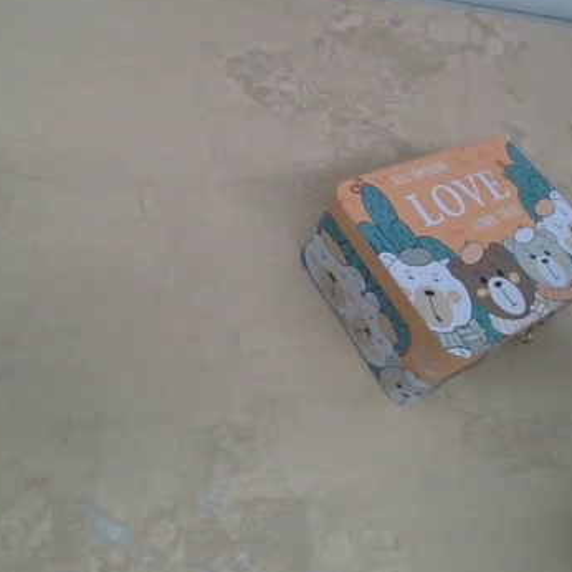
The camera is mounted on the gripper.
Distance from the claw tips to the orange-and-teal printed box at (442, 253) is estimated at 310 millimetres.
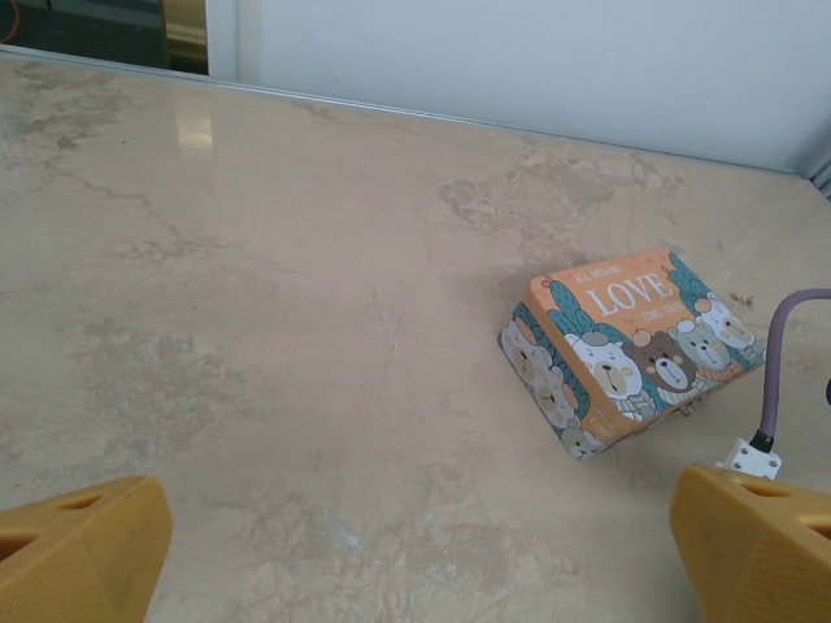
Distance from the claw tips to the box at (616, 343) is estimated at 313 millimetres.
